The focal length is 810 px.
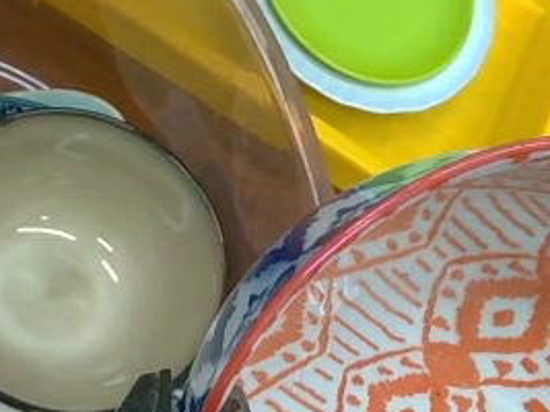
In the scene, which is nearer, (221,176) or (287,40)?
(221,176)

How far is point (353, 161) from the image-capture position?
455mm

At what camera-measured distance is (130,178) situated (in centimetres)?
36.1

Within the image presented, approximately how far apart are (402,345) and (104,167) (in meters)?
0.222

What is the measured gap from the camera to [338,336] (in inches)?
6.42

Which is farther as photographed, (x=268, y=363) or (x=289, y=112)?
(x=289, y=112)

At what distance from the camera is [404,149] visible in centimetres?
53.9

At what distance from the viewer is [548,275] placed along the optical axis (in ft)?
0.534

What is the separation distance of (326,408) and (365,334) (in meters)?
0.018

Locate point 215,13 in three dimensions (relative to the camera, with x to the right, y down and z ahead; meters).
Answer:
(-0.026, -0.082, 0.350)

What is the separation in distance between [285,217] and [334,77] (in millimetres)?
174

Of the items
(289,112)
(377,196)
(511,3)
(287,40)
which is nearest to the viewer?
(377,196)

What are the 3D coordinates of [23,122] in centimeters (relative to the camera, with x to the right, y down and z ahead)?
(-10.3, -3.4, 32.7)

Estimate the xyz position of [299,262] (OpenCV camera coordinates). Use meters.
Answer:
(0.003, 0.008, 0.115)

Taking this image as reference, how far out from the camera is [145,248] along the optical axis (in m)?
0.366

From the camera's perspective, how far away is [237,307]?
0.402ft

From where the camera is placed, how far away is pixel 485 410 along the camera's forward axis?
0.173m

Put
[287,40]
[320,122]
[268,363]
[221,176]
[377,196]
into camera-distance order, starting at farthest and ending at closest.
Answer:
[287,40]
[320,122]
[221,176]
[268,363]
[377,196]

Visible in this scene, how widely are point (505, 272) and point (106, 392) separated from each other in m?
0.219

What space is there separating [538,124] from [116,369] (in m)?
0.320

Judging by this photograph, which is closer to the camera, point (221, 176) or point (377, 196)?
point (377, 196)

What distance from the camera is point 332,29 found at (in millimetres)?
504

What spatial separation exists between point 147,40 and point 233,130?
82 mm
